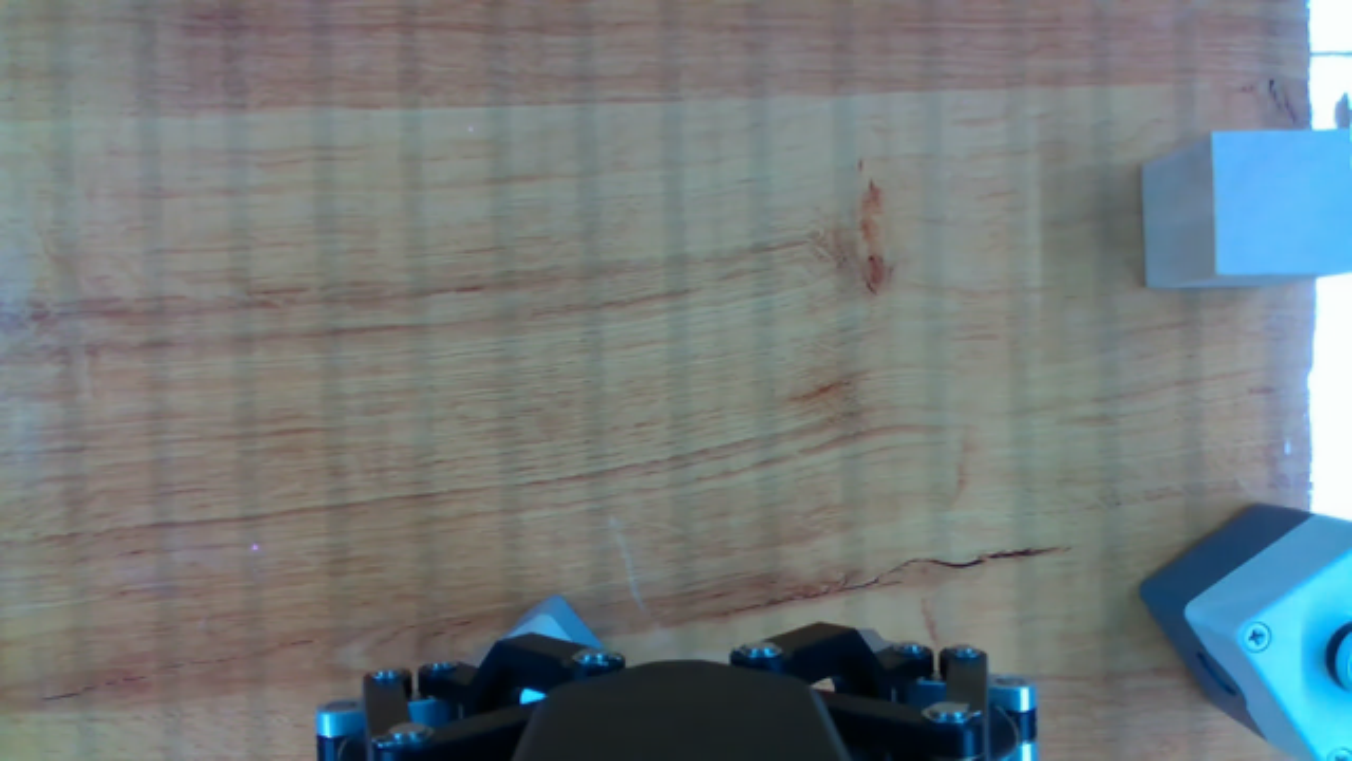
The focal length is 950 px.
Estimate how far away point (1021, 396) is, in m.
0.452
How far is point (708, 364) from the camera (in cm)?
44.9
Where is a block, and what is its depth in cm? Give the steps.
Pixel: (1247, 197)
Endpoints: (1247, 132), (1247, 284)
Apparent span = 284 − 132 = 152 px
Actual span ≈ 6.2 cm
Distance from the camera = focal length × actual span ÷ apparent span = 950 × 6.2 ÷ 152 = 38.8 cm
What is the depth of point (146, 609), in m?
0.447
